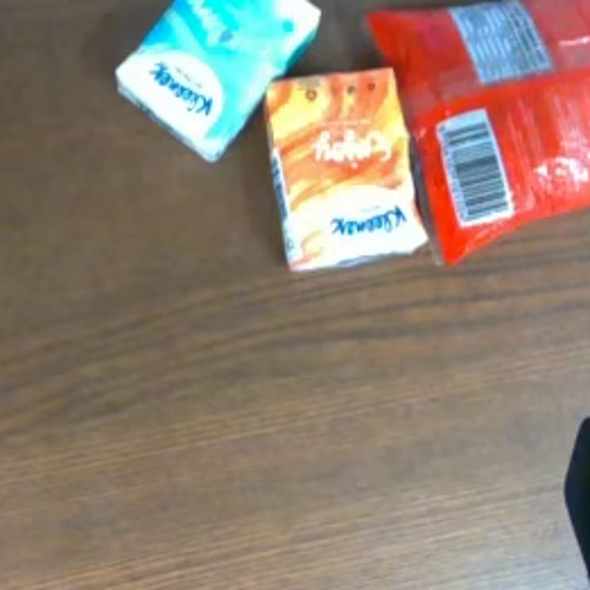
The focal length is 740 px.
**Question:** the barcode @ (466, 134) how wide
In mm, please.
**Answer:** 22 mm

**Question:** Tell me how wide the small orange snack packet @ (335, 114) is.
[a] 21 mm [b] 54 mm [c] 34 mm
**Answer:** [b] 54 mm

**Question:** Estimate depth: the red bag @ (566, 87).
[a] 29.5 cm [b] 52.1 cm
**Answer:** [a] 29.5 cm

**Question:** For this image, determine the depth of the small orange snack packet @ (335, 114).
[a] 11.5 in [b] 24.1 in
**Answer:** [a] 11.5 in

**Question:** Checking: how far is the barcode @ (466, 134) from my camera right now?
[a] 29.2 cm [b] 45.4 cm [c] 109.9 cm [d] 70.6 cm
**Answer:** [a] 29.2 cm

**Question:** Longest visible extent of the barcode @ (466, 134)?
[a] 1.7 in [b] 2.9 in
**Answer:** [a] 1.7 in

